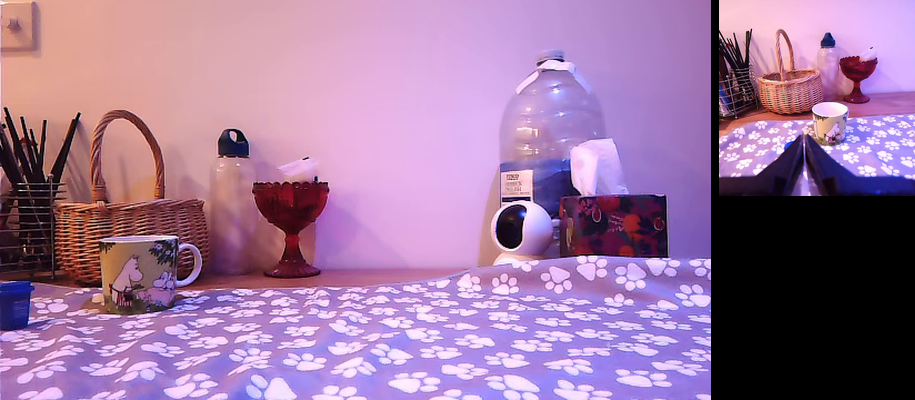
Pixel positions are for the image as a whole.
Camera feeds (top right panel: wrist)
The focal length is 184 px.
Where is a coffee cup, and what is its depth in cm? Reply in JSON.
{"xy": [830, 123], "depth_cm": 38.3}
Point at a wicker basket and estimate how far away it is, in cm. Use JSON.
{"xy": [791, 91], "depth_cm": 55.1}
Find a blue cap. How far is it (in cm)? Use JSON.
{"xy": [828, 41], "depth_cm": 63.6}
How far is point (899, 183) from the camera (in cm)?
5.3
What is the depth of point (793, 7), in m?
0.636
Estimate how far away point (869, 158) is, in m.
0.367
